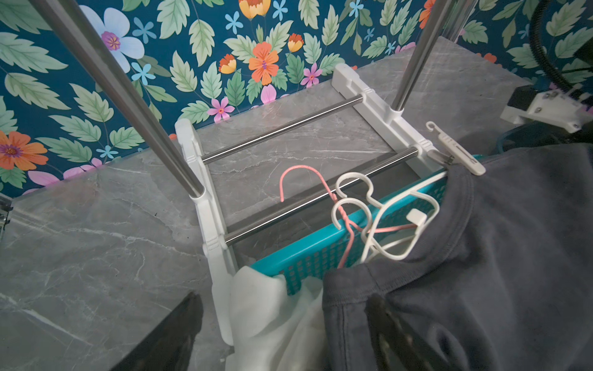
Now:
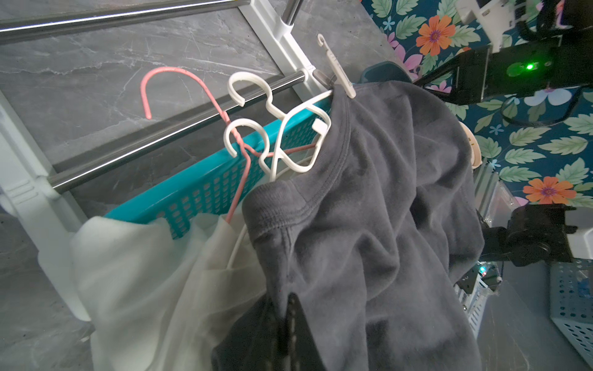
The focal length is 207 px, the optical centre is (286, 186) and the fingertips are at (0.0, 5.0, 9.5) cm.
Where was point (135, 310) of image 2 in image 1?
[258, 344]
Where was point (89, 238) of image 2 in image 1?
[239, 281]
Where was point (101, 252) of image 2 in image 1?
[244, 292]
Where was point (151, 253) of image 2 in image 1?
[273, 301]
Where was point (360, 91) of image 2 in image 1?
[496, 163]
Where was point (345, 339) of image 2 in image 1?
out of view
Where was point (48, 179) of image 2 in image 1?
[224, 236]
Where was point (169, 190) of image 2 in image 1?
[288, 254]
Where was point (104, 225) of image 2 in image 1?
[248, 273]
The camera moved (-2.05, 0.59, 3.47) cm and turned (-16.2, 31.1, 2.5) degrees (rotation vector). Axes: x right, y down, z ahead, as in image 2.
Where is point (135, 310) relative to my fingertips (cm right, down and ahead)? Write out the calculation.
In image 1: (258, 344)
Lens distortion: small, but non-square pixels can throw off triangulation
Depth ~ 12.5 cm
Right of the camera ~ -9.1 cm
Down from the camera ~ 7.0 cm
From the fingertips = (right, down, depth) - fingertips = (-9.1, 7.0, 12.5) - (0.0, 5.0, 9.5) = (-9.1, 2.0, 3.0) cm
Would closing now pinch that exact spot? no
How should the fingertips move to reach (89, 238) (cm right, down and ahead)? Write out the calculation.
In image 1: (239, 281)
Lens distortion: small, but non-square pixels can throw off triangulation
Depth ~ 12.6 cm
Right of the camera ~ -12.0 cm
Down from the camera ~ 3.0 cm
From the fingertips = (right, down, depth) - fingertips = (-12.0, 3.0, 12.6) - (0.0, 5.0, 9.5) = (-12.0, -2.0, 3.1) cm
Would closing now pinch that exact spot? no
